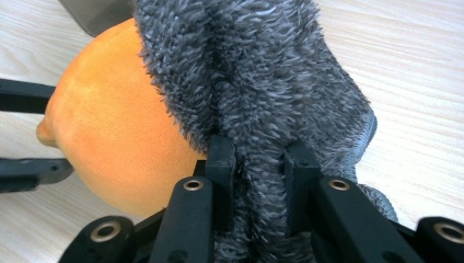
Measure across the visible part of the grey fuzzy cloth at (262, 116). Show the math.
True size ≈ 7.5 cm
Edges: (190, 142), (354, 84)
Apparent size = √((354 − 190)² + (142 − 84)²) = 174 px
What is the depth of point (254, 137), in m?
0.09
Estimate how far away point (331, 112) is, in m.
0.10
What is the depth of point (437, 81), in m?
0.23
